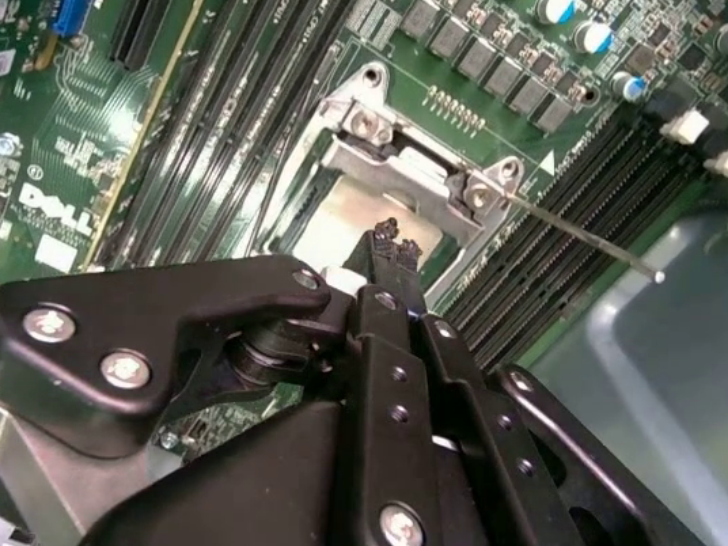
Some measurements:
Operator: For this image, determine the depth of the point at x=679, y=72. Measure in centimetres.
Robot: 17.2 centimetres
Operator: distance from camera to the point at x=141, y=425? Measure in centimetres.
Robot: 6.7 centimetres
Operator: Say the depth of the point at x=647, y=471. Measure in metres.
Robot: 0.160 metres
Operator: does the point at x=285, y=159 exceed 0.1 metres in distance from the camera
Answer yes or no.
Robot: Yes
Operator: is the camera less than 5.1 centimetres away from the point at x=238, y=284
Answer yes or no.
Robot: No
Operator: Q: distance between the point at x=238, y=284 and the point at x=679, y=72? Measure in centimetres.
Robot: 15.5 centimetres
